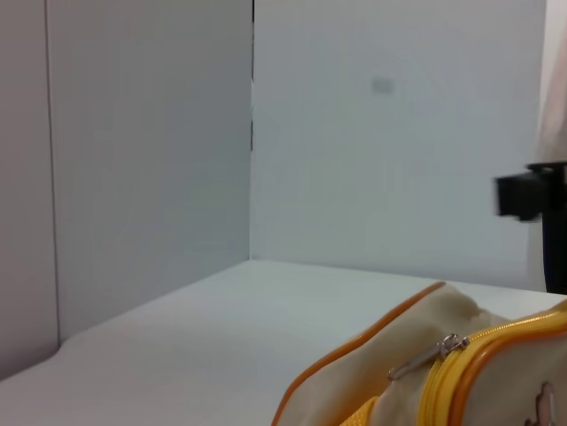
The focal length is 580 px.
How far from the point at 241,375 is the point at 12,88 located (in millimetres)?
311

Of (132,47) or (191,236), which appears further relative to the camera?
(191,236)

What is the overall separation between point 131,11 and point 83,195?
0.206m

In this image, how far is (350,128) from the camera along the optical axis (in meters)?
0.846

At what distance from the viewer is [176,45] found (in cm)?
70.8

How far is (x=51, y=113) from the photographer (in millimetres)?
536

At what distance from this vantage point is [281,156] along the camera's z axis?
892 millimetres

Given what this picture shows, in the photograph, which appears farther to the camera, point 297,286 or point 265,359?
point 297,286

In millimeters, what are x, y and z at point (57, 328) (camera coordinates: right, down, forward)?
(-217, 111, 564)

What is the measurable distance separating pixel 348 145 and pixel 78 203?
16.28 inches

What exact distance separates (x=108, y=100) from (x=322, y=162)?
0.359 metres

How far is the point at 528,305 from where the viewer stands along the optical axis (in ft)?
2.303

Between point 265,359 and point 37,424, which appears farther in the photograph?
point 265,359

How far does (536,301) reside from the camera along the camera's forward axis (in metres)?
0.721

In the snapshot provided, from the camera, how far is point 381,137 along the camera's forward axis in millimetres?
831

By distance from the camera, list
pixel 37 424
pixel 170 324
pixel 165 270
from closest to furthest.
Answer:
pixel 37 424, pixel 170 324, pixel 165 270

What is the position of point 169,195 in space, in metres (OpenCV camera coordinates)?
(-0.140, -0.021, 0.716)

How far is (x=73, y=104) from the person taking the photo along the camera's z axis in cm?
56.0

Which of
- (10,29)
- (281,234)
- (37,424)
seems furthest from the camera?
(281,234)

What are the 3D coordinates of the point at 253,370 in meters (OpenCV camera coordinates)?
(-0.026, 0.137, 0.507)

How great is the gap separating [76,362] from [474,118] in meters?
0.572

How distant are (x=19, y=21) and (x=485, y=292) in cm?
60.4

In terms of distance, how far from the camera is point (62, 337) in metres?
0.571
